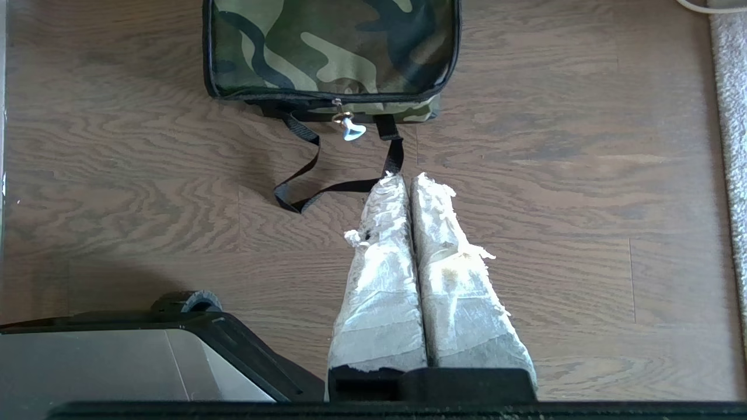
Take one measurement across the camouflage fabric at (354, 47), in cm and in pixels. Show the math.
Physical size: about 29.6 cm
Endpoints: (212, 47), (454, 47)
Apparent size = 454 - 212 = 242 px
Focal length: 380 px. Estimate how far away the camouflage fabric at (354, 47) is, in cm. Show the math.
Distance from the camera = focal length * physical size / apparent size = 380 * 29.6 / 242 = 46.5 cm
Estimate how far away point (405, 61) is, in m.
0.457
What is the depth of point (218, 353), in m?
0.368
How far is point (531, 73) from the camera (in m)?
0.595
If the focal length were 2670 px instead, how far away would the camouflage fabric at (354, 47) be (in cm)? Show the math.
Distance from the camera = focal length * physical size / apparent size = 2670 * 29.6 / 242 = 326.6 cm
